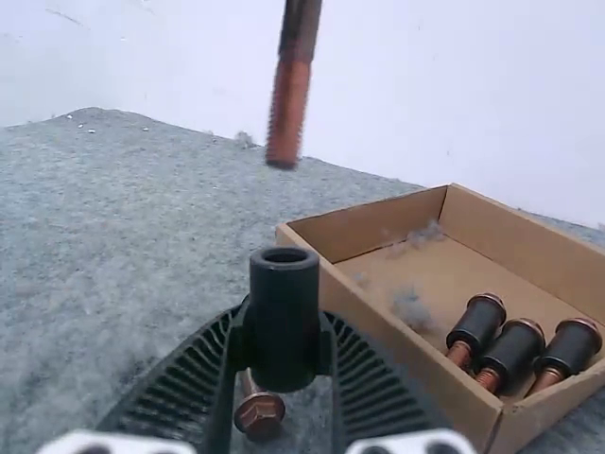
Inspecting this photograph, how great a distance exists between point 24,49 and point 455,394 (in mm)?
840

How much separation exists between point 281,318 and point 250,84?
0.451 meters

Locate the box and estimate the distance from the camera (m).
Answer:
(406, 350), 0.173 m

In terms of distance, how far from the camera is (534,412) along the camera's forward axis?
0.519 ft

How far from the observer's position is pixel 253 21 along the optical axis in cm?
47.6

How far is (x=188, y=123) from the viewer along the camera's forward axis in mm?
583

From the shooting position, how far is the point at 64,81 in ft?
2.237

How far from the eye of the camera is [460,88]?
1.307 feet

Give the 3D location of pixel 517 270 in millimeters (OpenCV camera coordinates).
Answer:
(141, 30, 294)

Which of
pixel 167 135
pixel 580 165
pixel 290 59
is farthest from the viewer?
pixel 167 135

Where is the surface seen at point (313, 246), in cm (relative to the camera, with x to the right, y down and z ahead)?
(0.1, 1.3, 28.4)

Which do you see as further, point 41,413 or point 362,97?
point 362,97

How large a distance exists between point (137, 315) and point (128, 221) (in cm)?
12.1

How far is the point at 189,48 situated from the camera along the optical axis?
535mm

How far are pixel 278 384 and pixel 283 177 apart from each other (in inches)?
13.75

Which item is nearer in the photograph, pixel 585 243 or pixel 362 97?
pixel 585 243

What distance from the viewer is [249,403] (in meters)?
0.174

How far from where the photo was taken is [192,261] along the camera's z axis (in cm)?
29.3
